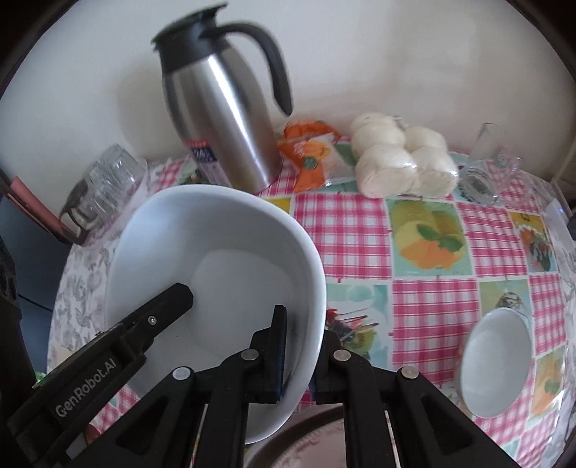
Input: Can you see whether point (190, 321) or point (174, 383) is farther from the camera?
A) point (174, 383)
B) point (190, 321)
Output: B
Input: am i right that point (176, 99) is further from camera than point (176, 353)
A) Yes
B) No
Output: A
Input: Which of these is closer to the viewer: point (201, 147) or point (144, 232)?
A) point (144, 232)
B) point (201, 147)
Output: A
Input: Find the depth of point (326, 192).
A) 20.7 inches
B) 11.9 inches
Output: B
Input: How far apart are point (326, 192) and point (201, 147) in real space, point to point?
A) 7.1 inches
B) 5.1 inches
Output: A
